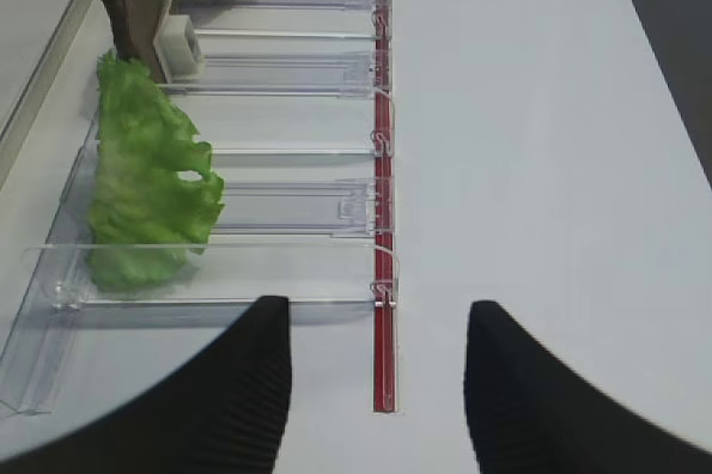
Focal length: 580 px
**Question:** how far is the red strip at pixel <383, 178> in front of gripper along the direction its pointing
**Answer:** 9.4 inches

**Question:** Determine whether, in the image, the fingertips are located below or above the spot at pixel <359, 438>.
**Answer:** above

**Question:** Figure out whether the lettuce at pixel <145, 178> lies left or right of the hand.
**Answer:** left

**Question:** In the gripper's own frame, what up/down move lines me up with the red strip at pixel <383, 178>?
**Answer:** down by 1.9 inches

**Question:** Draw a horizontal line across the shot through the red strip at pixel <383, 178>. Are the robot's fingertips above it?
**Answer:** no

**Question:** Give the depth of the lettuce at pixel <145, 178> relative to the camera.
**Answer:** 11.1 inches

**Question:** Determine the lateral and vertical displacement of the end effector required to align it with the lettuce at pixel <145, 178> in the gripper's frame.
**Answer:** left by 4.5 inches / down by 0.9 inches

